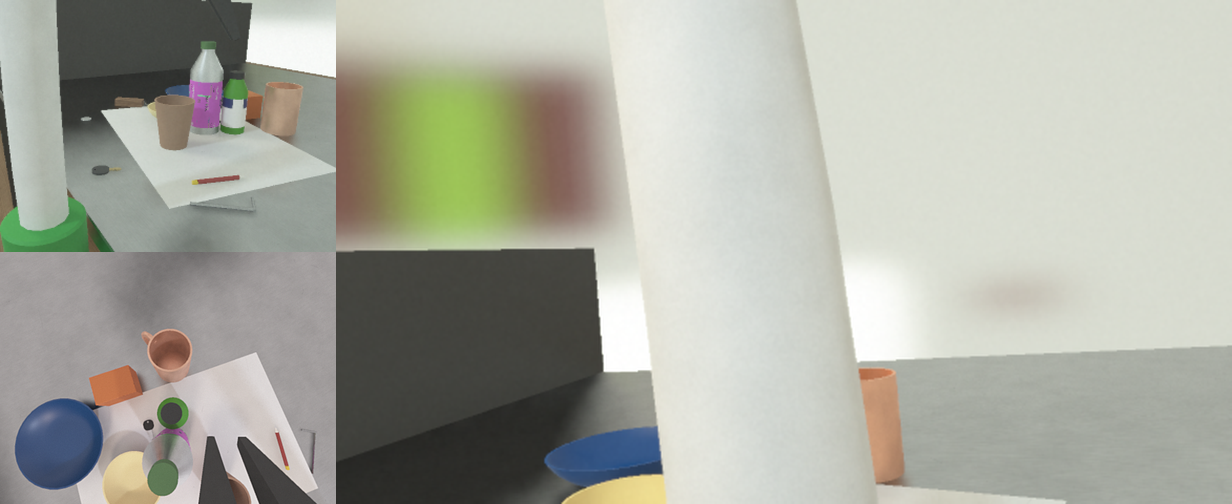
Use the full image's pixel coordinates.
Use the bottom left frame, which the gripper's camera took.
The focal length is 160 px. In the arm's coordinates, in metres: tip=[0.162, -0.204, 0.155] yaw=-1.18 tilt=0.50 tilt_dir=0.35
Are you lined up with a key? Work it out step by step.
Key: at (149, 427)
Going straight down, the gripper lands at: (200, 424)
Offset right in the picture ≈ -0.109 m
Offset up in the picture ≈ -0.008 m
Picture right, in the arm's axes = (cos(yaw), sin(yaw)) = (cos(-1.18), sin(-1.18)) = (0.381, -0.925)
Picture up, in the arm's axes = (-sin(yaw), cos(yaw)) = (0.925, 0.381)
Move = offset right × picture right + offset up × picture up = -0.109 × (0.381, -0.925) + (-0.008) × (0.925, 0.381) = (-0.049, 0.098) m
Goal = tip + move = (0.162, -0.204) + (-0.049, 0.098) = (0.113, -0.106) m
Distance to move = √((-0.049)² + 0.098²) = 0.110 m
Lined up (within 0.02 m)? 0.110 ≥ 0.02, so no
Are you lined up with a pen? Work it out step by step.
Pen: at (282, 449)
Going straight down, the gripper lands at: (200, 424)
Offset right in the picture ≈ 0.165 m
Offset up in the picture ≈ -0.048 m
Picture right, in the arm's axes = (cos(yaw), sin(yaw)) = (cos(-1.18), sin(-1.18)) = (0.381, -0.925)
Picture up, in the arm's axes = (-sin(yaw), cos(yaw)) = (0.925, 0.381)
Move = offset right × picture right + offset up × picture up = 0.165 × (0.381, -0.925) + (-0.048) × (0.925, 0.381) = (0.018, -0.171) m
Goal = tip + move = (0.162, -0.204) + (0.018, -0.171) = (0.180, -0.375) m
Distance to move = √(0.018² + (-0.171)²) = 0.172 m
Lined up (within 0.02 m)? 0.172 ≥ 0.02, so no
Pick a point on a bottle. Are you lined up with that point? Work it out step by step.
Bottle: at (172, 413)
Going straight down, the gripper lands at: (200, 424)
Offset right in the picture ≈ -0.053 m
Offset up in the picture ≈ 0.024 m
Picture right, in the arm's axes = (cos(yaw), sin(yaw)) = (cos(-1.18), sin(-1.18)) = (0.381, -0.925)
Picture up, in the arm's axes = (-sin(yaw), cos(yaw)) = (0.925, 0.381)
Move = offset right × picture right + offset up × picture up = -0.053 × (0.381, -0.925) + 0.024 × (0.925, 0.381) = (0.002, 0.058) m
Goal = tip + move = (0.162, -0.204) + (0.002, 0.058) = (0.164, -0.146) m
Distance to move = √(0.002² + 0.058²) = 0.058 m
Lined up (within 0.02 m)? 0.058 ≥ 0.02, so no
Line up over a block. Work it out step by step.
Block: at (115, 386)
Going straight down, the gripper lands at: (200, 424)
Offset right in the picture ≈ -0.164 m
Offset up in the picture ≈ 0.071 m
Picture right, in the arm's axes = (cos(yaw), sin(yaw)) = (cos(-1.18), sin(-1.18)) = (0.381, -0.925)
Picture up, in the arm's axes = (-sin(yaw), cos(yaw)) = (0.925, 0.381)
Move = offset right × picture right + offset up × picture up = -0.164 × (0.381, -0.925) + 0.071 × (0.925, 0.381) = (0.003, 0.179) m
Goal = tip + move = (0.162, -0.204) + (0.003, 0.179) = (0.165, -0.025) m
Distance to move = √(0.003² + 0.179²) = 0.179 m
Lined up to begin with (within 0.02 m)? 0.179 ≥ 0.02, so no
